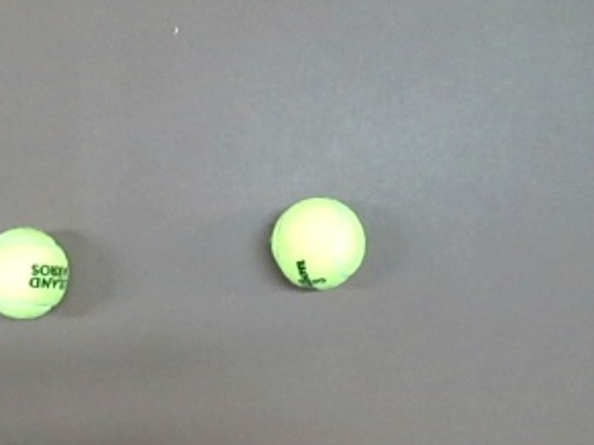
> How wide should I open the fingers to get around the yellow-green tennis ball at (x=317, y=243)? Reply in plain English.
I'd estimate 66 millimetres.
